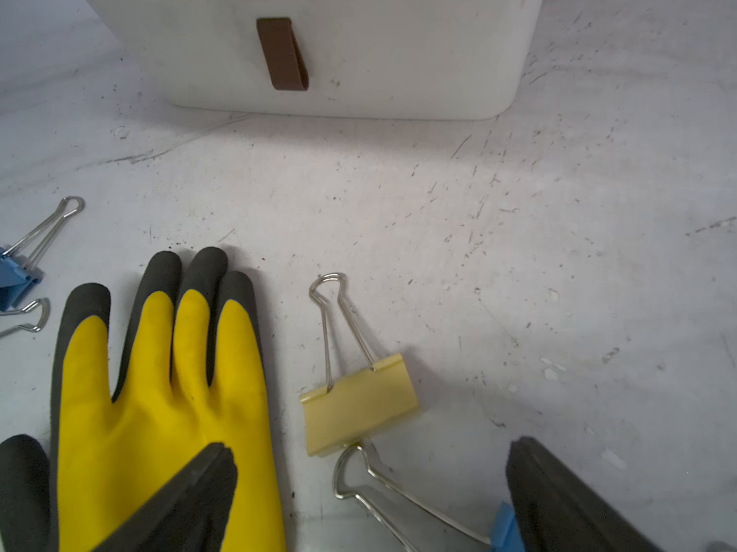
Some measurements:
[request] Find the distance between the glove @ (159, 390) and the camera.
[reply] 15.2 cm
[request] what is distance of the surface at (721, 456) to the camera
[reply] 13.2 cm
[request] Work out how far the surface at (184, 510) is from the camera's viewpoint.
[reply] 7.3 cm
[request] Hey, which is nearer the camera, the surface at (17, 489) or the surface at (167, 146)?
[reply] the surface at (17, 489)
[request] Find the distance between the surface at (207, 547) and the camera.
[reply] 8.3 cm
